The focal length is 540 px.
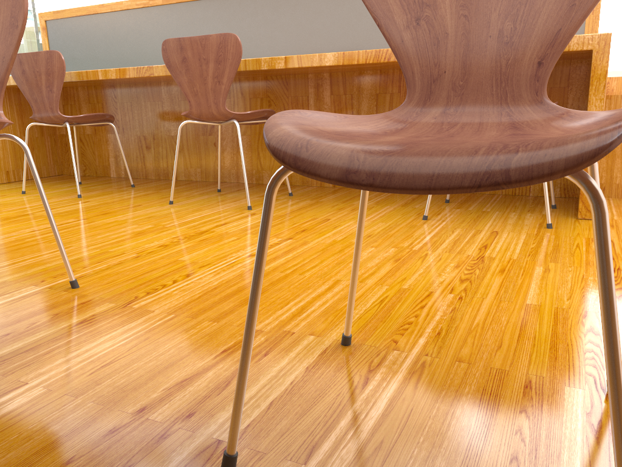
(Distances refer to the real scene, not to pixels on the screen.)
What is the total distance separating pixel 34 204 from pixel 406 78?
7.27 ft

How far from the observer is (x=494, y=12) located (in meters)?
0.70

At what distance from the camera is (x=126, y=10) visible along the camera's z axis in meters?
3.12

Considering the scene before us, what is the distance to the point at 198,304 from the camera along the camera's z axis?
1149 mm

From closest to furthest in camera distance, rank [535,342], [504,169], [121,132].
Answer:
[504,169] < [535,342] < [121,132]

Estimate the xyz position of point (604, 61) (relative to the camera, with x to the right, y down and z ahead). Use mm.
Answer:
(942, -553, 1729)

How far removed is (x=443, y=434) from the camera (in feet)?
2.22

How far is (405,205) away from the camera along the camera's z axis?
7.23 ft

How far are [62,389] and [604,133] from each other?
783 mm

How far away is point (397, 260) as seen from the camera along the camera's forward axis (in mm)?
1430

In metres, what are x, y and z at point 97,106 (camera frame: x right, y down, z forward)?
(-1.32, -0.78, 3.32)

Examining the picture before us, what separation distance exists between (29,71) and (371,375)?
247cm

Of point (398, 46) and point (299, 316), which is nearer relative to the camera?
point (398, 46)

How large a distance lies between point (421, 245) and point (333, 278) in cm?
39

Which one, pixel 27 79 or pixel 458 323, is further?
pixel 27 79

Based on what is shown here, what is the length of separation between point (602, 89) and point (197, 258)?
139 centimetres

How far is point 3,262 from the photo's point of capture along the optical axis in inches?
59.3

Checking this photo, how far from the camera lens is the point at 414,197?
7.82 ft

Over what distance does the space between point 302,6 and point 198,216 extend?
125cm

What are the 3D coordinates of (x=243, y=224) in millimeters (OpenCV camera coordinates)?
(-241, -31, 1919)

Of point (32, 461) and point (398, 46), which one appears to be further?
point (398, 46)

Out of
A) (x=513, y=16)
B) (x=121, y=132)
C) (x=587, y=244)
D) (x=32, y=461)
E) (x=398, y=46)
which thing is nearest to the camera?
(x=32, y=461)

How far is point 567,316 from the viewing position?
1033 mm
